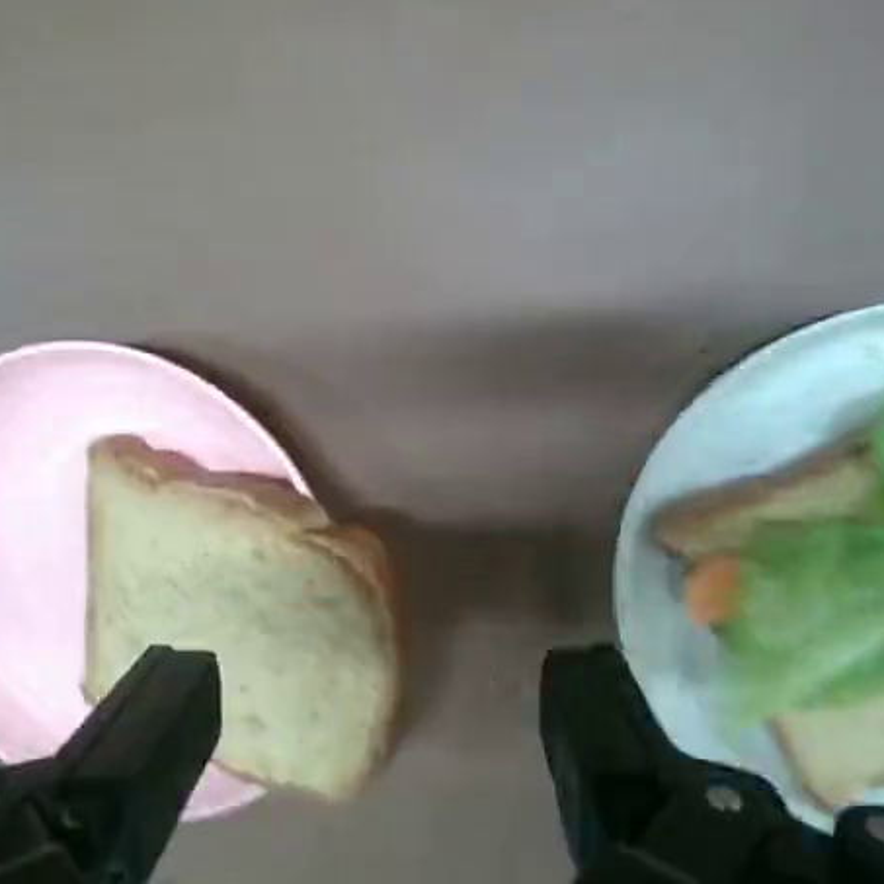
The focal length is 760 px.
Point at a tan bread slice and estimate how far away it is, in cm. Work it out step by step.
Location: (832, 482)
Edge pixels: (657, 540), (872, 470)
Span in pixels = √((872 − 657)² + (540 − 470)²) = 226 px
Physical span ≈ 6.7 cm
Depth = focal length × physical span ÷ span in pixels = 760 × 6.7 ÷ 226 = 22.5 cm
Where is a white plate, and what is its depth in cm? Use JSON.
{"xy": [810, 387], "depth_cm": 24.6}
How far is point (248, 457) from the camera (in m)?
0.283
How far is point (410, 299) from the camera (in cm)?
27.5
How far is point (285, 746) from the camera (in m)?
0.265
